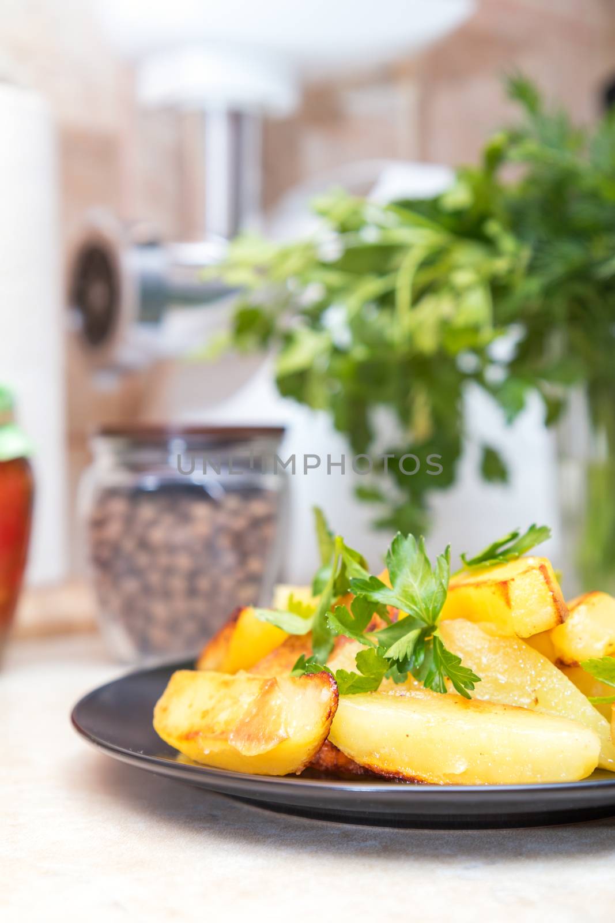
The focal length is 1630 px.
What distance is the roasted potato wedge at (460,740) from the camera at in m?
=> Roughly 0.434 m.
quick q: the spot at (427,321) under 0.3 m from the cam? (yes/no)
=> No.
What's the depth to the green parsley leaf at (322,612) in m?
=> Roughly 0.497 m.
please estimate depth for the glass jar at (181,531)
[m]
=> Roughly 0.729 m.
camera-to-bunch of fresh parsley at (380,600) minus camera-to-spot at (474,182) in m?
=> Roughly -0.299 m.
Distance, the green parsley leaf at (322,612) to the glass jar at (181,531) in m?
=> Roughly 0.241 m.
